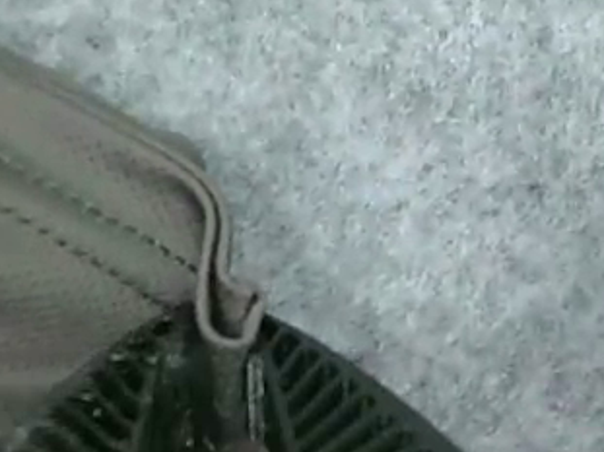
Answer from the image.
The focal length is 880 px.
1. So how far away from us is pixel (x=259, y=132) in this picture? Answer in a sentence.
Pixel (x=259, y=132) is at a depth of 13.9 cm.
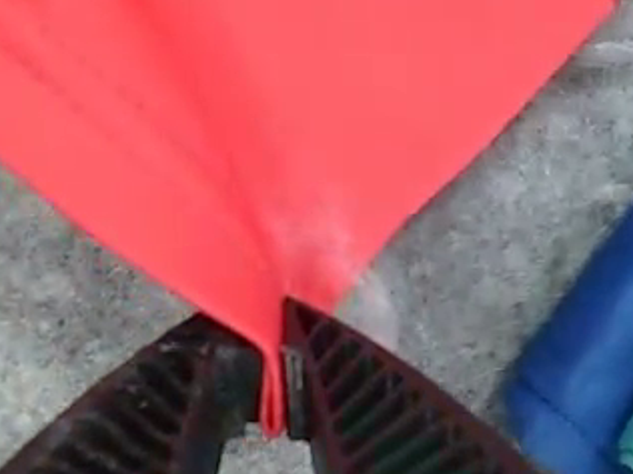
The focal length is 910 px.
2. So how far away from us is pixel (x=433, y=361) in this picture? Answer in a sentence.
Pixel (x=433, y=361) is at a depth of 19.7 cm.
